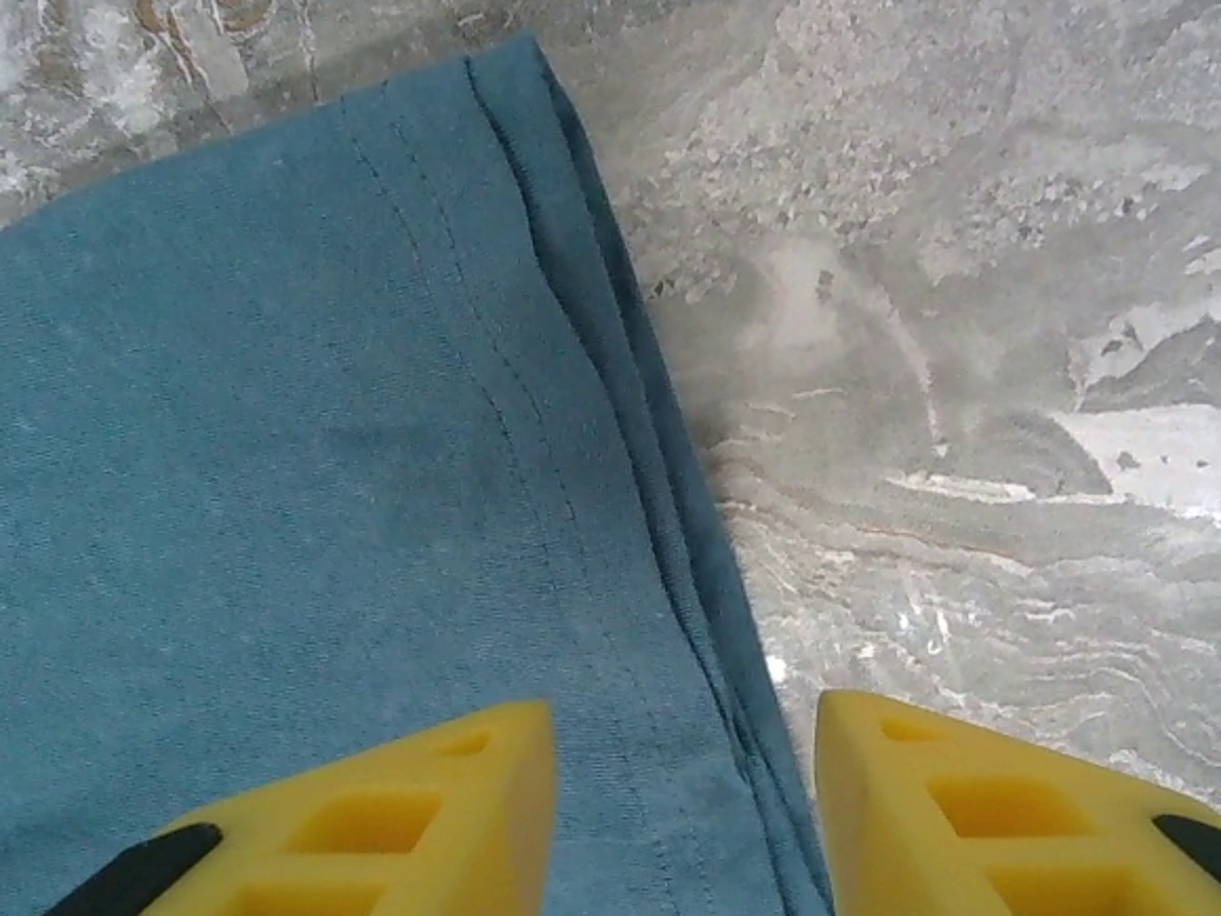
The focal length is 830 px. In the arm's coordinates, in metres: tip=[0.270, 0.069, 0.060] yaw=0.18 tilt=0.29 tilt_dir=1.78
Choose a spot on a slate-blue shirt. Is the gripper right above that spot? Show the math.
Slate-blue shirt: pixel (272, 470)
Spot straight below the gripper: (685, 591)
Error right in the picture ≈ -0.069 m
Error up in the picture ≈ 0.023 m
Picture right, in the arm's axes = (cos(yaw), sin(yaw)) = (cos(0.18), sin(0.18)) = (0.984, 0.179)
Picture up, in the arm's axes = (-sin(yaw), cos(yaw)) = (-0.179, 0.984)
Move = error right × picture right + error up × picture up = -0.069 × (0.984, 0.179) + 0.023 × (-0.179, 0.984) = (-0.072, 0.010) m
Target = tip + move = (0.270, 0.069) + (-0.072, 0.010) = (0.198, 0.079) m
Length of the move = √((-0.072)² + 0.010²) = 0.073 m
Lined up (within 0.02 m)? 0.073 ≥ 0.02, so no
